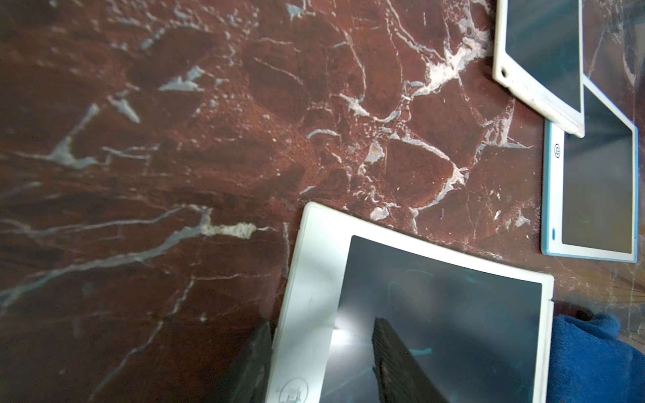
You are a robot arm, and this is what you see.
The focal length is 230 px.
> If this photo were rotated 180 degrees, which would then sit nearer the bottom edge, the blue-edged tablet at (x=590, y=190) or the white-framed tablet at (x=467, y=309)?
the blue-edged tablet
> After mirroring the image top-to-bottom, which would appear higher, the white-framed tablet at (x=467, y=309) or the blue-edged tablet at (x=590, y=190)?
the white-framed tablet
> From the wrist camera's view, if the gripper slides right, is it moving away from or toward the white-framed tablet at (x=467, y=309)?
toward
> Would it be wrong to say the gripper is to the right of the white-framed tablet at (x=467, y=309) in the wrist camera image?
yes
